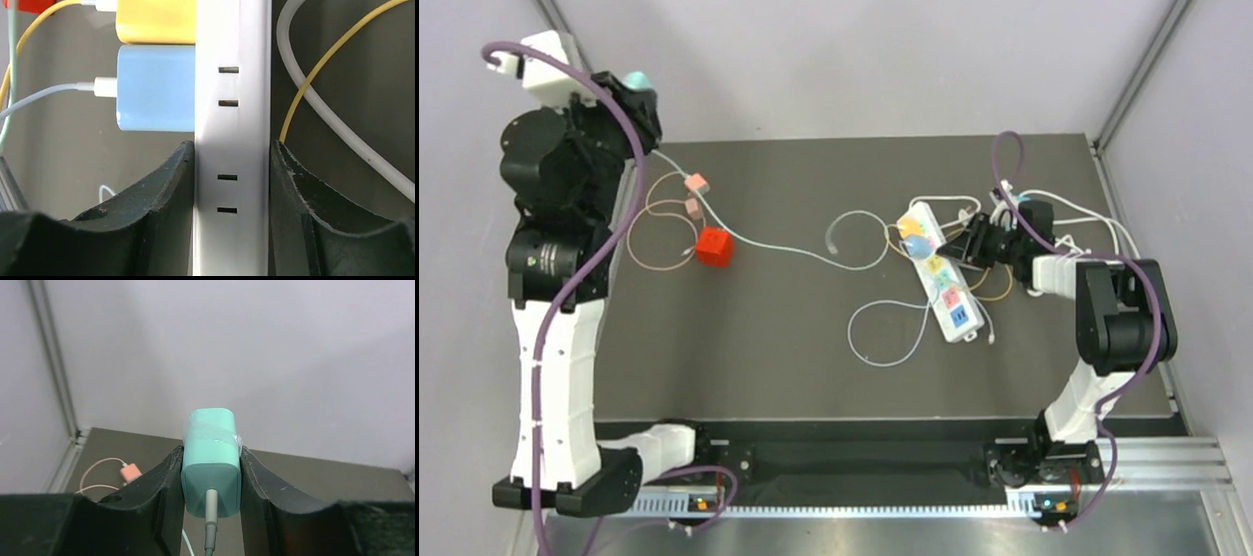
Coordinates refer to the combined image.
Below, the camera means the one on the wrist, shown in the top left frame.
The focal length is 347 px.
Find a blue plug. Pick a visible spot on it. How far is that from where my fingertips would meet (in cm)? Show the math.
Where the fingertips would meet: pixel (233, 149), depth ≈ 14.9 cm
Blue plug: pixel (155, 89), depth ≈ 16.2 cm
Ahead = object depth - fingertip depth = 16.2 - 14.9 = 1.3 cm
Right of the fingertips ≈ -3.7 cm
Down from the fingertips ≈ -2.6 cm
Straight-line distance = sqrt(ahead^2 + right^2 + down^2) = sqrt(1.3^2 + (-3.7)^2 + (-2.6)^2) = 4.7 cm
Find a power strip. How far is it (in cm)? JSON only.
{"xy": [233, 20], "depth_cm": 12.9}
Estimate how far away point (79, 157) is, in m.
0.420
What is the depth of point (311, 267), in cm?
6.1
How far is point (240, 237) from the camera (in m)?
0.134
